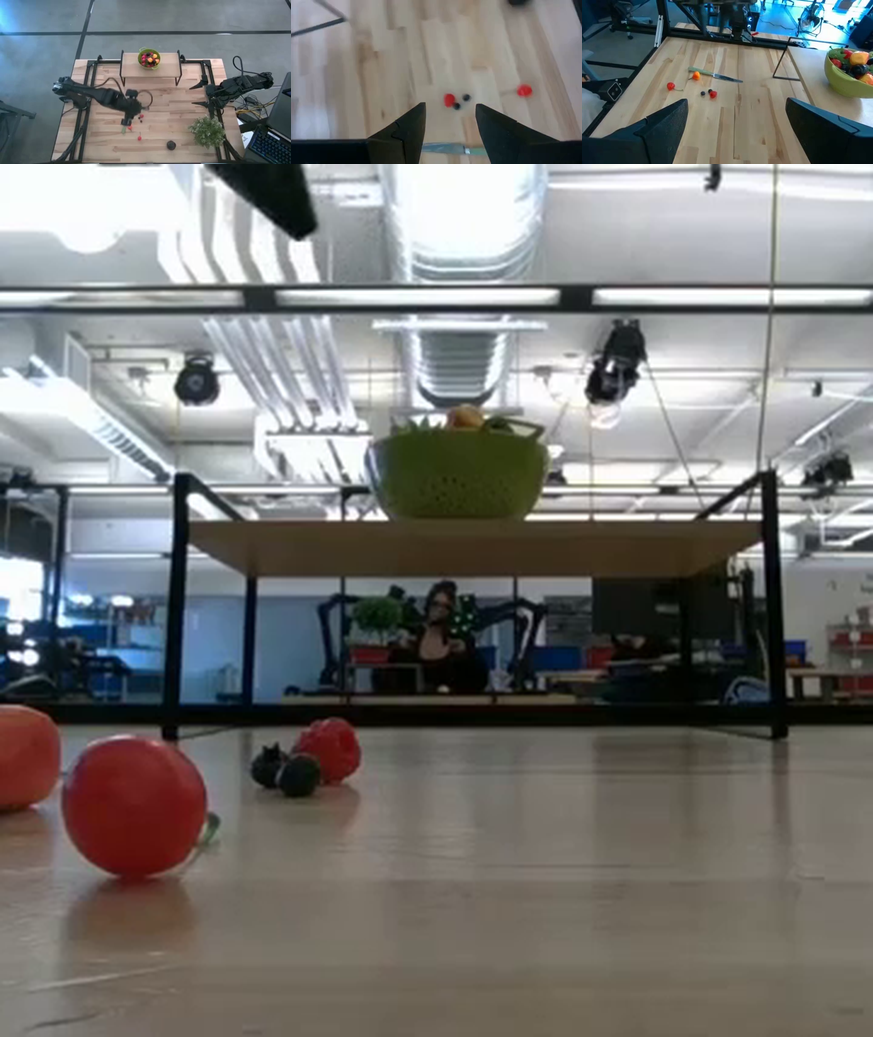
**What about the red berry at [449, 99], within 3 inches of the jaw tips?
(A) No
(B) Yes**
(A)

